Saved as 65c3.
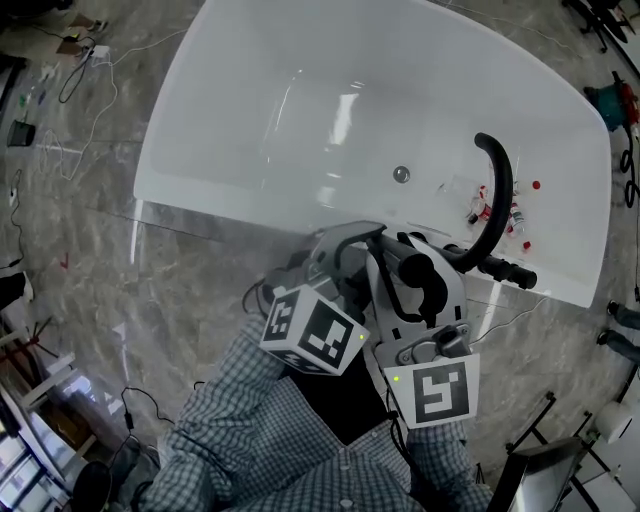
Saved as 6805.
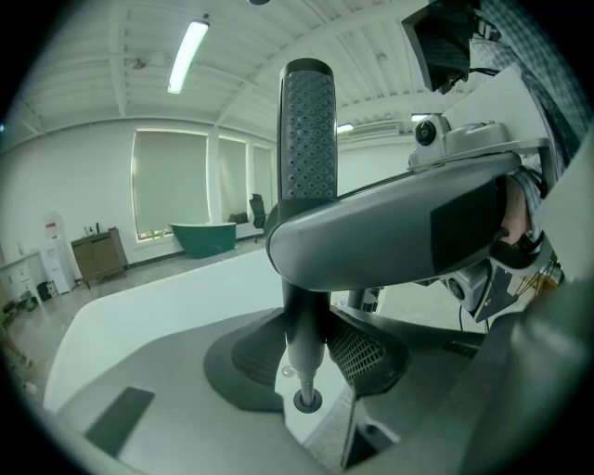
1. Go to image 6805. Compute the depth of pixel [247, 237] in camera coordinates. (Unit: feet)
The camera sees pixel [247, 237] at a depth of 11.6 ft.
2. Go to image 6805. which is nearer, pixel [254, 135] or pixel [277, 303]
When pixel [254, 135] and pixel [277, 303] are compared by distance to the camera, the closer is pixel [277, 303].
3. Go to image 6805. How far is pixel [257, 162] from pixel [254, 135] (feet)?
From pixel [257, 162] to pixel [254, 135] it is 2.5 ft.
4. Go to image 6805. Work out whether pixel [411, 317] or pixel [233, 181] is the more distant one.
Of pixel [411, 317] and pixel [233, 181], the one farther from the camera is pixel [233, 181].
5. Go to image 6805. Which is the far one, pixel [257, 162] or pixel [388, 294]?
Seen from the camera, of pixel [257, 162] and pixel [388, 294] the further one is pixel [257, 162].
